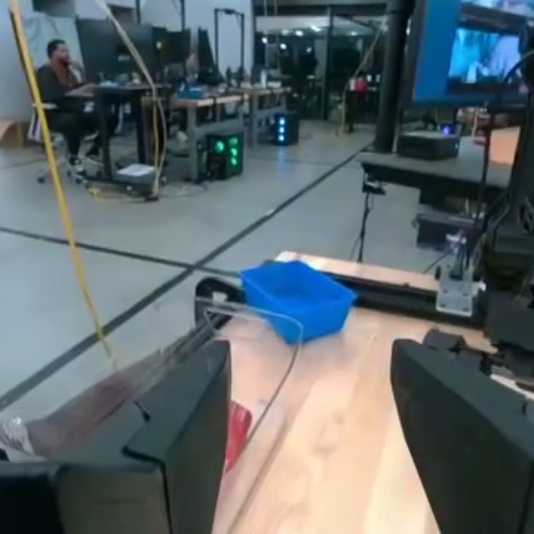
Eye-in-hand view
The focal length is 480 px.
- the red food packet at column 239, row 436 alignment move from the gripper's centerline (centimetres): left 3.5, down 24.8
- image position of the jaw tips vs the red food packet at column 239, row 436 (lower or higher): higher
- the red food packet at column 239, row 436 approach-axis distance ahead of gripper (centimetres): 28.0
